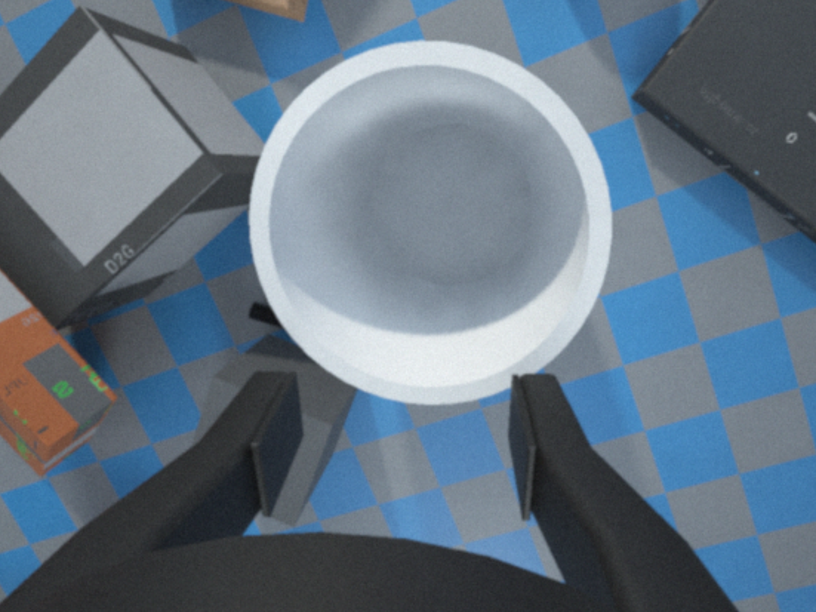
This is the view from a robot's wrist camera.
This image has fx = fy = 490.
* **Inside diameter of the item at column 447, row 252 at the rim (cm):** 7.5
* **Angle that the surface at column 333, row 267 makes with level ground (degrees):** 86
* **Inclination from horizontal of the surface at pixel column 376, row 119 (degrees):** 86
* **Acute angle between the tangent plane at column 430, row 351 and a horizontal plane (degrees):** 87
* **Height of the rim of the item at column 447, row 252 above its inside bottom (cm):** 8.2
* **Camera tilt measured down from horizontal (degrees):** 71
